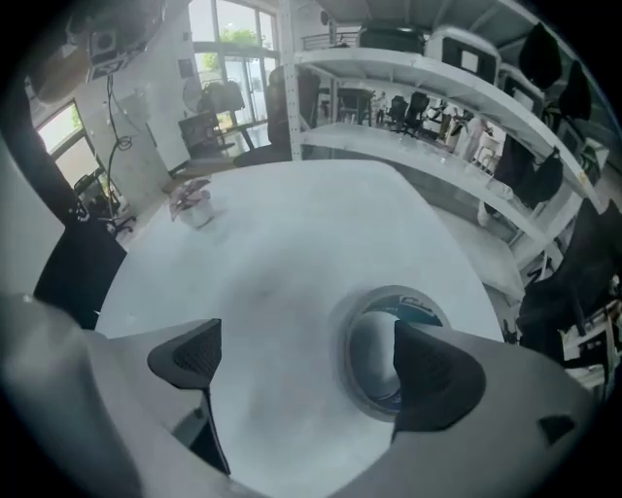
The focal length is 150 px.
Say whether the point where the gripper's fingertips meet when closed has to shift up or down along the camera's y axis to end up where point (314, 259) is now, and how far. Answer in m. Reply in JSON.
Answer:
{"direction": "up", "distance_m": 0.042}

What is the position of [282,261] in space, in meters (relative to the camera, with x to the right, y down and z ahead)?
(-0.034, 0.014, 0.171)

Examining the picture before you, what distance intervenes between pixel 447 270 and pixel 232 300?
255 millimetres

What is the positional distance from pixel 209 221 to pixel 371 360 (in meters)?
0.297

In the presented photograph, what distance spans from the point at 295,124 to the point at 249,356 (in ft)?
2.568

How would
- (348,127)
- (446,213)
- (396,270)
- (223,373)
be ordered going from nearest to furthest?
(223,373) → (396,270) → (348,127) → (446,213)

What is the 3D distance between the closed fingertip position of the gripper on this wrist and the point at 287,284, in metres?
0.052

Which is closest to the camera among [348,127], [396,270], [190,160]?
[396,270]

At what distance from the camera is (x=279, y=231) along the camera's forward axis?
202 mm

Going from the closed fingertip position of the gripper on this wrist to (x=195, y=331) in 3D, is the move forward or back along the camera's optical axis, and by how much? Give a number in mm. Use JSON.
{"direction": "back", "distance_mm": 52}

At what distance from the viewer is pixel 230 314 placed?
132 millimetres

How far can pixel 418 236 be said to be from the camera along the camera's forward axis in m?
0.182

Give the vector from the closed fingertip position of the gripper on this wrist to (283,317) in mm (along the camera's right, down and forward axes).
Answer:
(-19, 11, 23)

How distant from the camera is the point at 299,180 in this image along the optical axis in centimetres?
29.1

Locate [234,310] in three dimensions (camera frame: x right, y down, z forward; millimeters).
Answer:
(-78, 62, 135)

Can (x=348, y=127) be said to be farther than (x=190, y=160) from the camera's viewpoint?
No

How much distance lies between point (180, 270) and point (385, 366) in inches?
10.40

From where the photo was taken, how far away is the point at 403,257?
0.163 metres

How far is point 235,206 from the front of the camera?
9.71 inches

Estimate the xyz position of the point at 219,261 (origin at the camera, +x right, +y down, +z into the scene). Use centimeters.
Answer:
(-12.0, 1.5, 17.4)

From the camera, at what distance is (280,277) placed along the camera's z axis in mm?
157

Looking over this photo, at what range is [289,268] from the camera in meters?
0.163

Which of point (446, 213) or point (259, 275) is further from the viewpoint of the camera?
point (446, 213)

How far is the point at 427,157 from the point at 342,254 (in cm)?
70.2

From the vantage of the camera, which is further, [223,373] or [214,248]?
[214,248]

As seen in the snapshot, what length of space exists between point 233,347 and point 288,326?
5.5cm

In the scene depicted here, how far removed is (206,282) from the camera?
15.5cm
